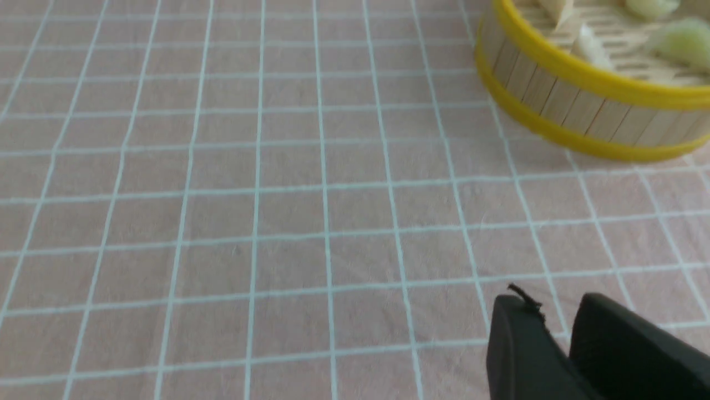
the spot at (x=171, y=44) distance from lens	0.440 m
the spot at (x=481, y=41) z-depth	0.434 m
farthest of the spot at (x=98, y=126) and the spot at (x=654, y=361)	The spot at (x=98, y=126)
